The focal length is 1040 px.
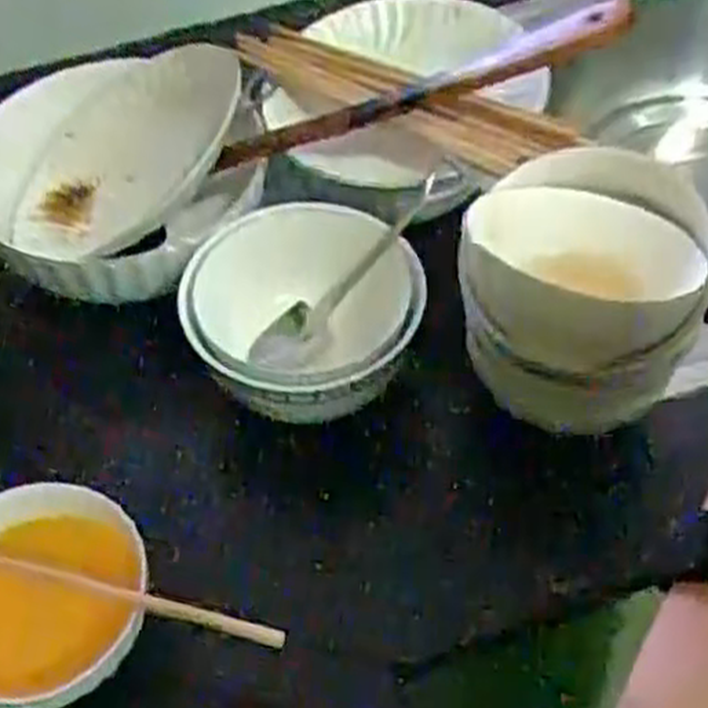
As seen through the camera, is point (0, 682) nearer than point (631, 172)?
Yes

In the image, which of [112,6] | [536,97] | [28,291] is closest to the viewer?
[28,291]

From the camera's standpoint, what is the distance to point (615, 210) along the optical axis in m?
0.552

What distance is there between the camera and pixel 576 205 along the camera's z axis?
1.823ft

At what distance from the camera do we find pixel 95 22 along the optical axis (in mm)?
1006

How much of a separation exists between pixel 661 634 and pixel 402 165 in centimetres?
38.9

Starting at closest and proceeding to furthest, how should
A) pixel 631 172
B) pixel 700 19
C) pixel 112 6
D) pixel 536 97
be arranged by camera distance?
pixel 631 172 < pixel 536 97 < pixel 700 19 < pixel 112 6

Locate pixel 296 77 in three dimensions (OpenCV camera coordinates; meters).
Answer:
(-0.039, -0.190, 0.705)

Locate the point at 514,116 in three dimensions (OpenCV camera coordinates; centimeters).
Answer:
(9.5, -14.1, 61.1)

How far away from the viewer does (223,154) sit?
65.4 centimetres

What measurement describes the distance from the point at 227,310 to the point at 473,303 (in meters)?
0.172

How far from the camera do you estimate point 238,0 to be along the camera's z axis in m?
0.960

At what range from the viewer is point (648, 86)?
89.7 centimetres

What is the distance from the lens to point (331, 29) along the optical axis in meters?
0.738

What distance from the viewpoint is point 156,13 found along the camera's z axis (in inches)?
38.80

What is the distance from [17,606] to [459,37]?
1.676 ft

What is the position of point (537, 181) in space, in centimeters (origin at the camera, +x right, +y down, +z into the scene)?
(9.8, -9.3, 55.5)

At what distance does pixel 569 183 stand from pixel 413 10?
0.244m

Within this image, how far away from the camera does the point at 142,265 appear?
62.1 centimetres

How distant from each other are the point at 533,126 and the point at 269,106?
0.601 ft

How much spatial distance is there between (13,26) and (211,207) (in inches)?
19.20

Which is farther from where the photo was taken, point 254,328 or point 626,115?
point 626,115

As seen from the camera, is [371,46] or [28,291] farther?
[371,46]
